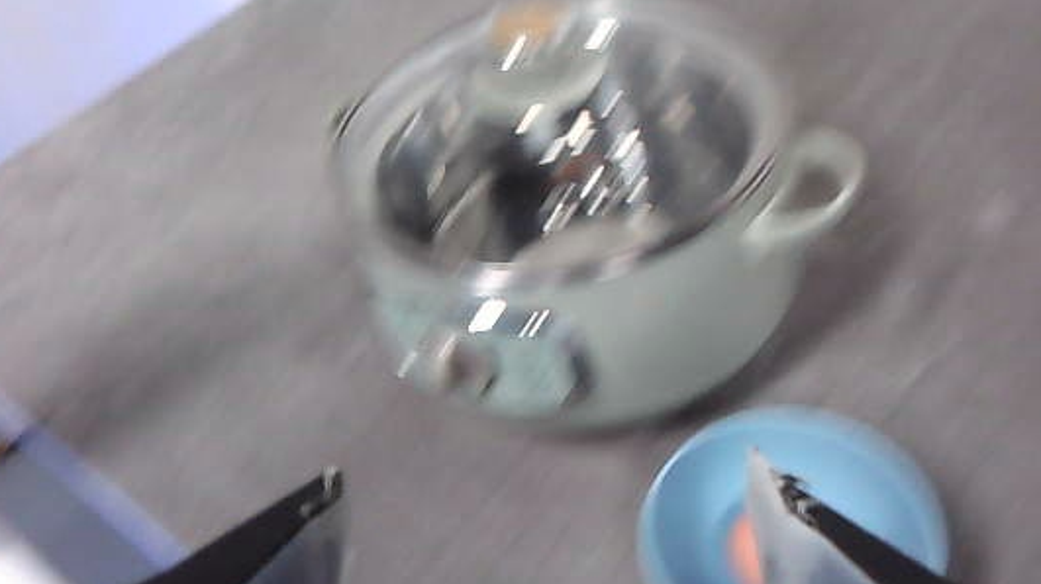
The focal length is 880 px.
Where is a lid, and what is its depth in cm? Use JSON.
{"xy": [493, 147], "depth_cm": 54.5}
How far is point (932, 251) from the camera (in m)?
0.524
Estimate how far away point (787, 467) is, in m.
0.419
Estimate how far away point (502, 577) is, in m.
0.442
